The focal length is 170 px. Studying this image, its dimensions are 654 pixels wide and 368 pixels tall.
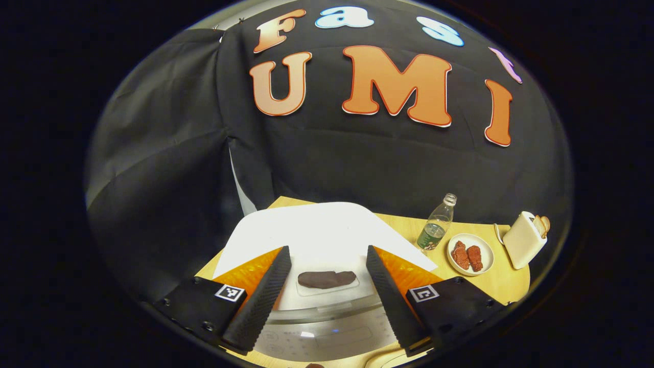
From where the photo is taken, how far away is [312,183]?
0.691 meters

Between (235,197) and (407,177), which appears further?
(235,197)

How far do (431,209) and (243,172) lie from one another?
3.131ft

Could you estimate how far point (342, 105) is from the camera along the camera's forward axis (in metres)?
0.484

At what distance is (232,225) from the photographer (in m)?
0.856

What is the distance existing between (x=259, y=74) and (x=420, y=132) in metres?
0.692

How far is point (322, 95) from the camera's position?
0.487 meters

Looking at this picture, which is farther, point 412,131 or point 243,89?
point 243,89

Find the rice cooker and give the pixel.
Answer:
(327,240)

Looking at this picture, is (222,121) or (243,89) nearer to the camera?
(243,89)

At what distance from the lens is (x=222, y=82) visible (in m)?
0.558

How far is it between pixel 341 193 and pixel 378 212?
0.180m

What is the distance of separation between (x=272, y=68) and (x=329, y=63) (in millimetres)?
249

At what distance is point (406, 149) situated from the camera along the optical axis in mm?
488

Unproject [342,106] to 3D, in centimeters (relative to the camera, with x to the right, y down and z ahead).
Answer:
(5.0, -30.1, 48.5)

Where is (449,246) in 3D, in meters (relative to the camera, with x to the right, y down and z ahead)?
(0.386, 0.217, 0.372)

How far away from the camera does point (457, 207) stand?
0.503 meters

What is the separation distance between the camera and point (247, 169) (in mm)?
821
